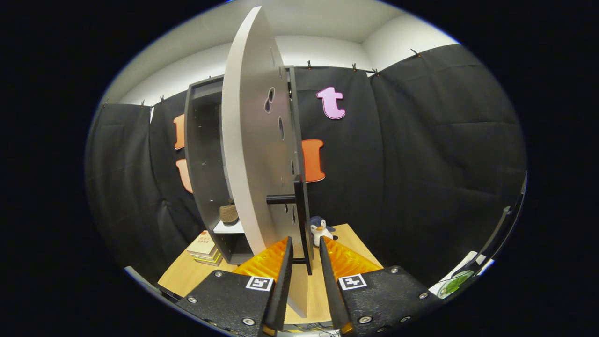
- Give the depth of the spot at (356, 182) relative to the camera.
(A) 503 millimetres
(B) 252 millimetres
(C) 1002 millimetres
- C
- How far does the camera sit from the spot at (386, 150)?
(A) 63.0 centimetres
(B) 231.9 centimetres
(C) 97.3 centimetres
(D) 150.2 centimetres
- C
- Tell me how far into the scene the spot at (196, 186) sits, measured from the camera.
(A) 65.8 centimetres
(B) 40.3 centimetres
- B
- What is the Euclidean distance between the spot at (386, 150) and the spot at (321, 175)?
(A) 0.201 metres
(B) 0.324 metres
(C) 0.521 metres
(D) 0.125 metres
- C
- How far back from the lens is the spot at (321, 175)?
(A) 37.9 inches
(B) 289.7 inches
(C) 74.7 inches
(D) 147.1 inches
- A
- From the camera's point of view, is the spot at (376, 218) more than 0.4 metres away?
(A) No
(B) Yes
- B
